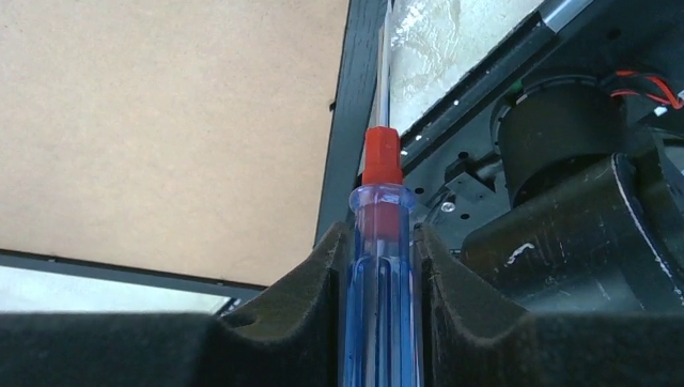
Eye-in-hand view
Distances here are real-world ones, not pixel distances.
The distance from point [433, 35] to point [654, 223] is 14cm.
Along the camera's viewing axis, point [654, 223] is 13cm out.
Checking point [406, 111] against point [549, 210], the one with less depth is point [549, 210].
For point [433, 35] versus point [425, 251], the deeper object is point [433, 35].
Seen from the camera, point [153, 42] lies at a depth of 23cm.
A straight line from point [406, 111] to point [516, 212] would be 12cm long.
distance from point [153, 42] to point [425, 251] is roughly 18cm
